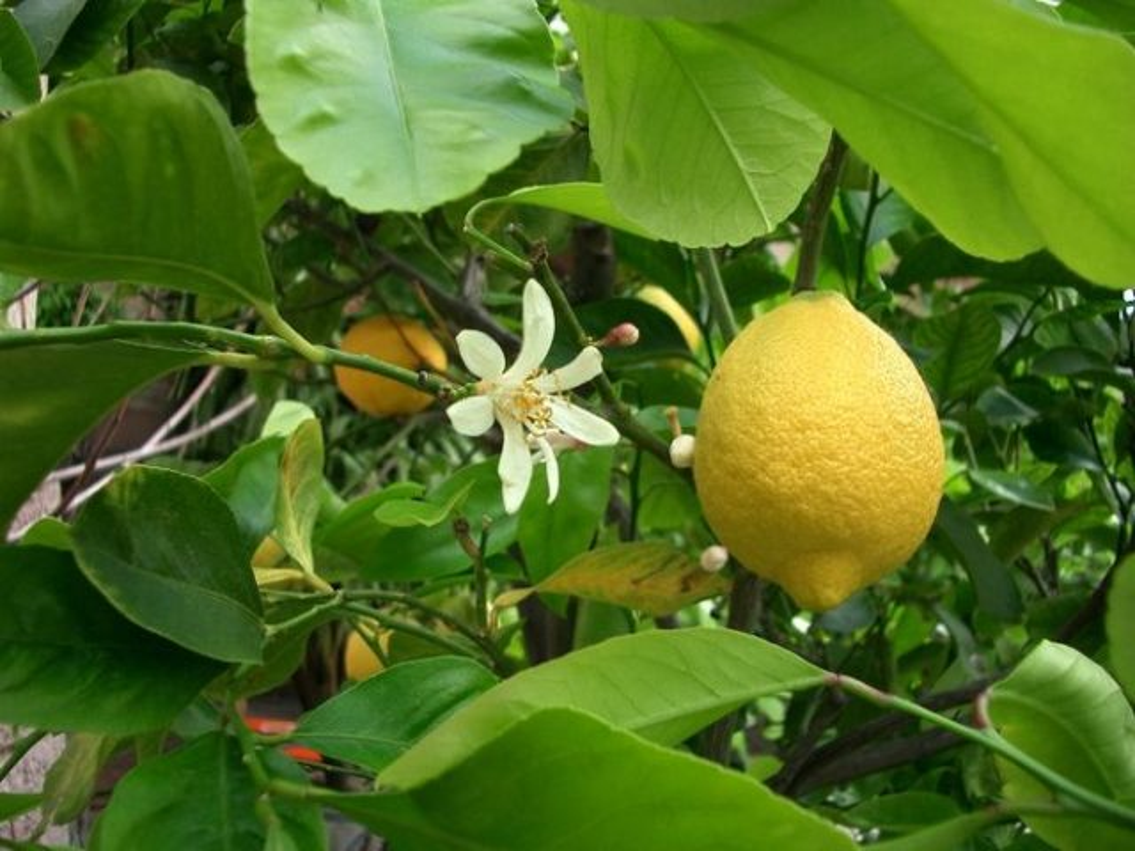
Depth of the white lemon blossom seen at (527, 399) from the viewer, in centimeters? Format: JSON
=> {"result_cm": 47.5}
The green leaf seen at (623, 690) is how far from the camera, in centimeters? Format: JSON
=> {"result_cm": 38.7}
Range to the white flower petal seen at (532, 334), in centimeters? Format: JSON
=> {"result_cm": 46.9}
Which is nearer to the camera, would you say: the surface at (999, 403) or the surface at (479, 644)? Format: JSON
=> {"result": "surface at (479, 644)"}
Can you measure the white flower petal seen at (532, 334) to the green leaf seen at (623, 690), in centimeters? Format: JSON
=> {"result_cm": 11.1}
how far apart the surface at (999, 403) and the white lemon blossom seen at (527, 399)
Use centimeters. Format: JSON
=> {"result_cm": 25.8}
